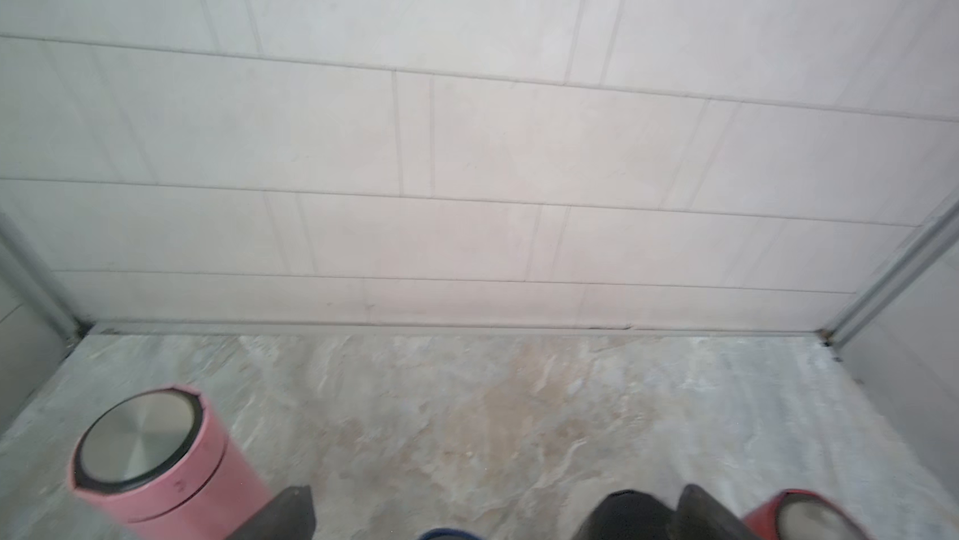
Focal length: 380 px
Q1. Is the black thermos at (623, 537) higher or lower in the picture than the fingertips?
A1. lower

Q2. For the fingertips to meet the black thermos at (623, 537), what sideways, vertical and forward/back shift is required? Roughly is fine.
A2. right 3 in, down 4 in, forward 2 in

